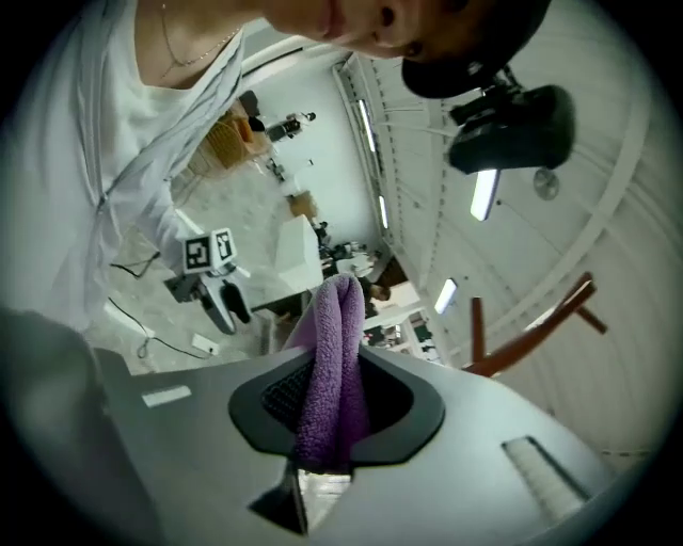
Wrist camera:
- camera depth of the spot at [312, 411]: 64 mm.
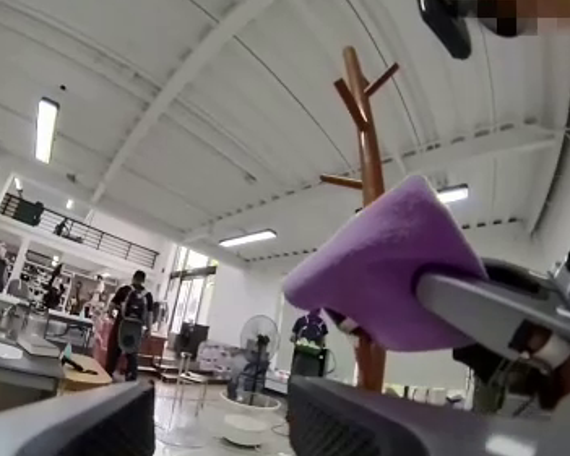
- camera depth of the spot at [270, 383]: 4227 mm.
